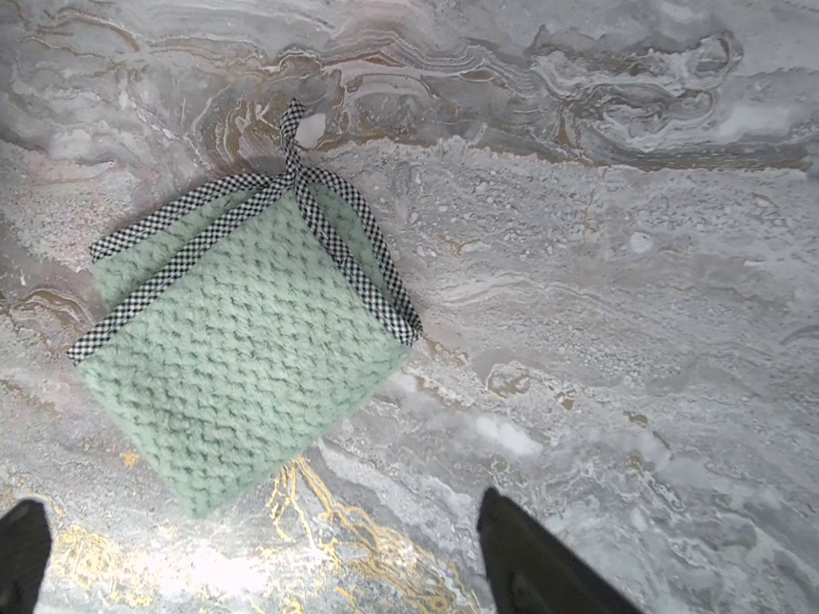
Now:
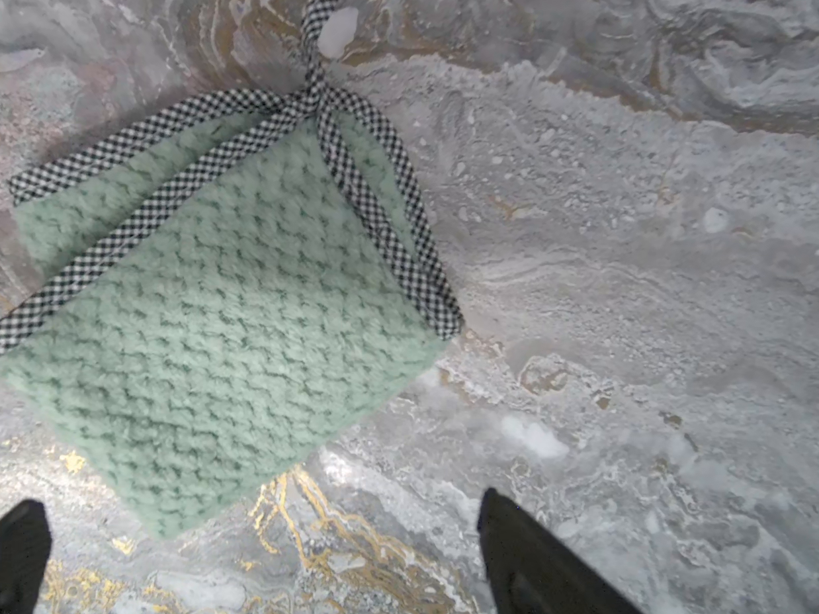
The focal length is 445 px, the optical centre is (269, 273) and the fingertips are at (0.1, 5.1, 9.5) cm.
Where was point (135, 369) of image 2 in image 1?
[173, 375]
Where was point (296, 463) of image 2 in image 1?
[299, 455]
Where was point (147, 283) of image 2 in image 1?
[180, 312]
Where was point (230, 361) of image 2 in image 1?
[242, 369]
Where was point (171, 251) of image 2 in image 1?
[197, 288]
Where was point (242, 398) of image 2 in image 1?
[253, 399]
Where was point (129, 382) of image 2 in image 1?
[168, 385]
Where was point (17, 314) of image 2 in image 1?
[93, 331]
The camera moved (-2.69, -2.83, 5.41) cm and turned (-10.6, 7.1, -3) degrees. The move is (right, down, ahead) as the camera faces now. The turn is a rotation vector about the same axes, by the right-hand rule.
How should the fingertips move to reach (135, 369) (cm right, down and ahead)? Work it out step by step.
Same point in image 1: (173, 375)
Lens distortion: small
With the camera's turn undone = (173, 375) rotated by (10.6, -7.1, 3) degrees = (113, 286)
Shift in y = 286 − 369 = -83 px
Pixels from centre = 286 − 273 = 13 px
Depth = (focal length × move down − pixels from centre × move ahead) / shift = (445 × (-2.83) − 13 × 5.41) / (-83) = (-1259.35 − 70.33) / (-83) = -1329.68 / (-83) = 16.0 cm
Right of the camera ≈ -4.8 cm
Down from the camera ≈ 3.2 cm
Offset = (right, down, depth) − fingertips = (-4.8, 3.2, 16.0) − (0.1, 5.1, 9.5) = (-4.9, -1.9, 6.5) cm
Between the fingers? no
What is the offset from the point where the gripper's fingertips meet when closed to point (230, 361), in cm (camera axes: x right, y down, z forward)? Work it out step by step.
Same point in image 1: (242, 369)
Lens distortion: small
With the camera's turn undone = (242, 369) rotated by (10.6, -7.1, 3) degrees = (184, 283)
Shift in y = 283 − 361 = -78 px
Pixels from centre = 283 − 273 = 10 px
Depth = (focal length × move down − pixels from centre × move ahead) / shift = (445 × (-2.83) − 10 × 5.41) / (-78) = (-1259.35 − 54.1) / (-78) = -1313.45 / (-78) = 16.8 cm
Right of the camera ≈ -1.5 cm
Down from the camera ≈ 3.1 cm
Offset = (right, down, depth) − fingertips = (-1.5, 3.1, 16.8) − (0.1, 5.1, 9.5) = (-1.6, -2.0, 7.3) cm
Between the fingers? no
